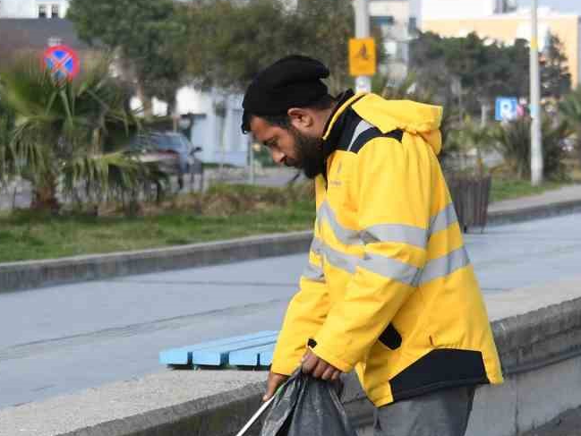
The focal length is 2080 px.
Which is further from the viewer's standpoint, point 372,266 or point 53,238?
point 53,238

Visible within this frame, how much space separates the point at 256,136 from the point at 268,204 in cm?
2786

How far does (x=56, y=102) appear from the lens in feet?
87.1

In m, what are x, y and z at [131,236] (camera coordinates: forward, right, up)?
(25.56, -1.96, -0.23)

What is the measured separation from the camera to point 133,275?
21.8 meters

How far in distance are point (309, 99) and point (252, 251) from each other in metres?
19.3

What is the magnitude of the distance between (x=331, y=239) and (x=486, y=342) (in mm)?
521

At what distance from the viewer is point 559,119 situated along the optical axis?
72757 mm

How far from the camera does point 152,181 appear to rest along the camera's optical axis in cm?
2818

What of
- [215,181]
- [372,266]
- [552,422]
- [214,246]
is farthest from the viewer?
[215,181]

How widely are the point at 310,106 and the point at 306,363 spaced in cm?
71

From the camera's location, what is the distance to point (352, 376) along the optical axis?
7.82m

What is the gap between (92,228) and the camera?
26.4 meters

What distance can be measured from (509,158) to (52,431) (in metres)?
47.7

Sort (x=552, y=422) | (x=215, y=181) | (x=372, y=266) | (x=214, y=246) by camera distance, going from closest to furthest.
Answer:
(x=372, y=266) < (x=552, y=422) < (x=214, y=246) < (x=215, y=181)

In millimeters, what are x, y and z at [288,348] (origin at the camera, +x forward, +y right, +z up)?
(5815, -5, -366)

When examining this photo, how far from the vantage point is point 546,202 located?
4008cm

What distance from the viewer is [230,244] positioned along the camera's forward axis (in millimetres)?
24387

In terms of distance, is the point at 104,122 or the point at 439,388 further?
the point at 104,122

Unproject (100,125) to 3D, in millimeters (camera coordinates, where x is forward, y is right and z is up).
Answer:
(26900, -2454, 1192)

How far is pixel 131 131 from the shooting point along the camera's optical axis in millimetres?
27044

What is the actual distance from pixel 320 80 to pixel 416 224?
1.83ft

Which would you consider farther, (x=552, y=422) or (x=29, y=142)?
(x=29, y=142)
